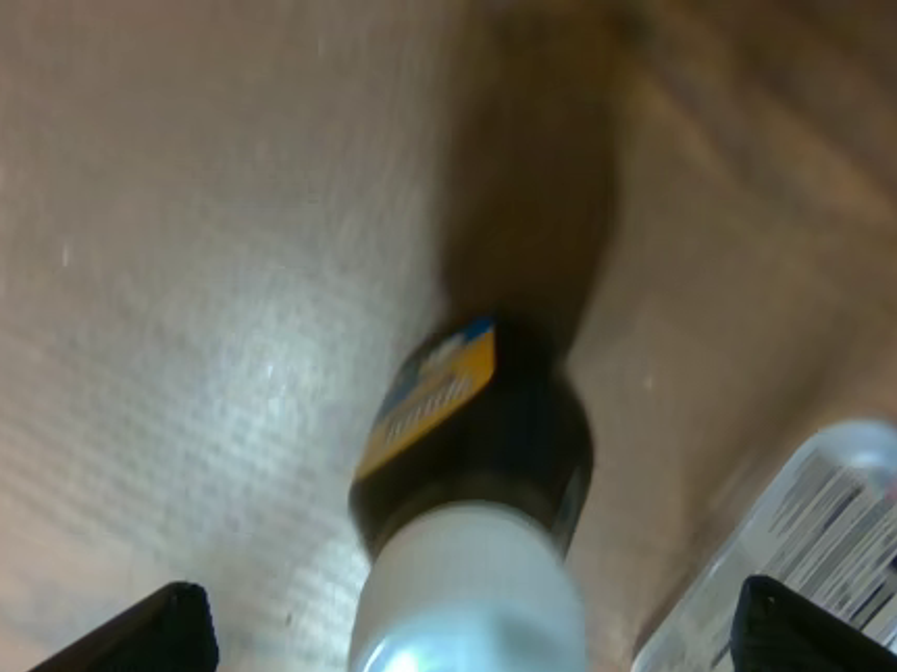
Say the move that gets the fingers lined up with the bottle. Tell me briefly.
Just 0.3 centimetres to the right and 1.2 centimetres up.
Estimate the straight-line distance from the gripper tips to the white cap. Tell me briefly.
The gap is 1.9 centimetres.
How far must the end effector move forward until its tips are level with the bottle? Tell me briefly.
Something like 1.7 centimetres.
